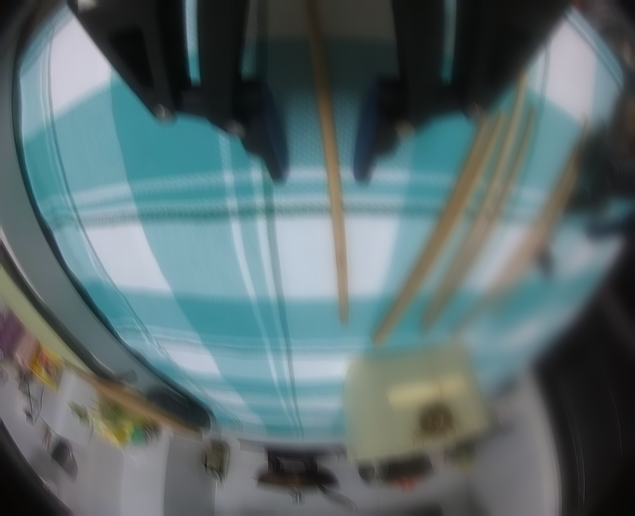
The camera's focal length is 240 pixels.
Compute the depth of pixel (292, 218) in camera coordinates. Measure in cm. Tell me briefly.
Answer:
14.4 centimetres.
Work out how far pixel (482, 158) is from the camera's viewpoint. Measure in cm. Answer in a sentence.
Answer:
It's 11.8 centimetres away.
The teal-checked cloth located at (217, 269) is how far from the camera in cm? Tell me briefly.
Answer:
Close to 16.7 centimetres.
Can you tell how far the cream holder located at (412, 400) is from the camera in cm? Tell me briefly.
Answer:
Maybe 20.0 centimetres.
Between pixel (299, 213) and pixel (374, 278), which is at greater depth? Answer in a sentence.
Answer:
I'd go with pixel (374, 278).
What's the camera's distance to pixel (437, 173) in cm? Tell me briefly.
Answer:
Around 12.8 centimetres.
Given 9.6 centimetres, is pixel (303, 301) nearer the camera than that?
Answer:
No
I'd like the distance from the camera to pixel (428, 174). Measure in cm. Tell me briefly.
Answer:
12.8 centimetres from the camera.
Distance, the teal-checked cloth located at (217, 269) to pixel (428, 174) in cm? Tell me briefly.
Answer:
approx 15.5 centimetres
